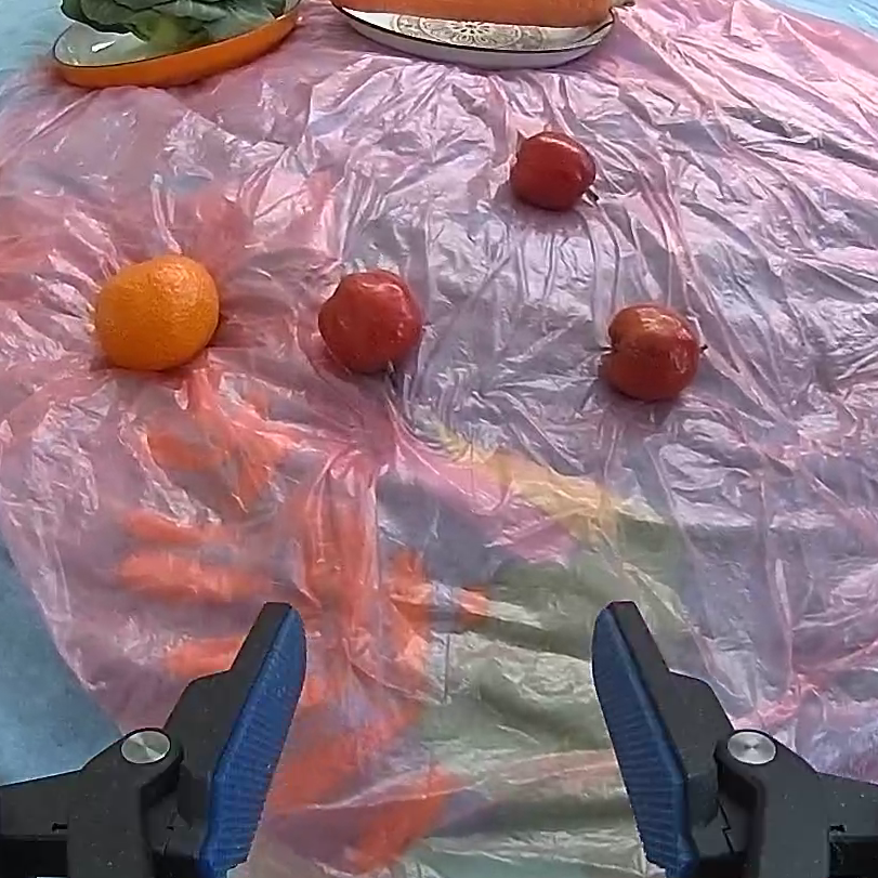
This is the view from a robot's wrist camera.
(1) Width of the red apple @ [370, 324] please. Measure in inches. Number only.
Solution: 1.3
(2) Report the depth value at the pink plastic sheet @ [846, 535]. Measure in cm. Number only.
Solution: 19.7
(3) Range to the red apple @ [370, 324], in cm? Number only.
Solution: 20.8
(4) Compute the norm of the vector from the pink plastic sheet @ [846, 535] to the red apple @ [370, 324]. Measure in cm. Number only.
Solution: 17.6
